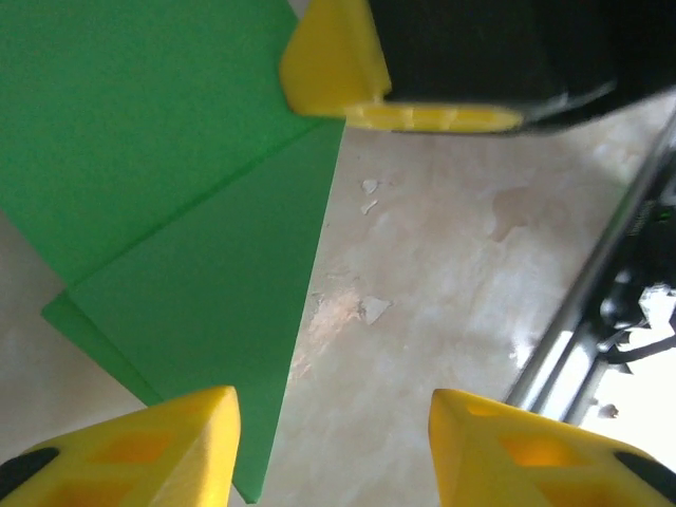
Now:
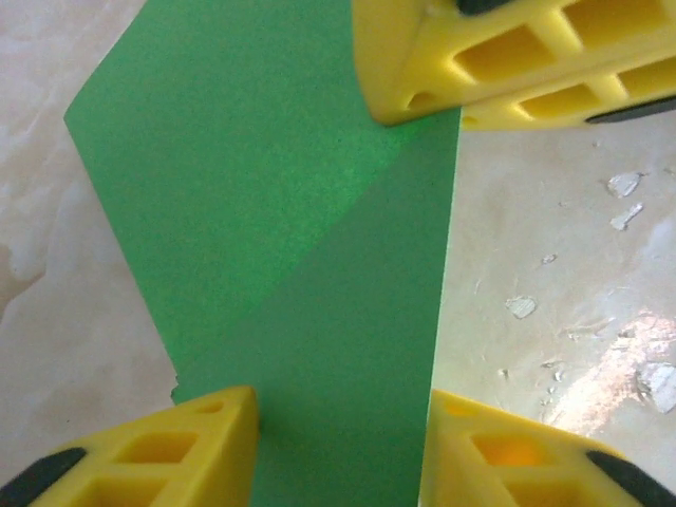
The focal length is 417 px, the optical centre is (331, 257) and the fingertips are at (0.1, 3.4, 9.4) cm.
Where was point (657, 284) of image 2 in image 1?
[376, 250]
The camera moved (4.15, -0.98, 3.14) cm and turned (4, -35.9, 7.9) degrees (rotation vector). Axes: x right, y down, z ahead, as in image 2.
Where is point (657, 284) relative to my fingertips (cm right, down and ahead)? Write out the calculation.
Same point in image 1: (376, 250)
Lens distortion: small
Without the rotation = (376, 250) rotated by (-4, 35.9, -7.9) degrees = (707, 252)
Parallax in x = 707 − 657 = 50 px
Pixels from centre = 707 − 331 = 376 px
Depth = (focal length × move right − pixels from centre × move ahead) ÷ parallax = (417 × 4.15 − 376 × 3.14) ÷ 50 = (1730.55 − 1180.64) ÷ 50 = 549.91 ÷ 50 = 11.0 cm
Right of the camera = (x − centre x) × depth ÷ focal length = (657 − 331) × 11.0 ÷ 417 = 8.6 cm
Down from the camera = (y − centre y) × depth ÷ focal length = (284 − 257) × 11.0 ÷ 417 = 0.7 cm
Offset = (right, down, depth) − fingertips = (8.6, 0.7, 11.0) − (0.1, 3.4, 9.4) = (8.5, -2.7, 1.6) cm
Between the fingers? no
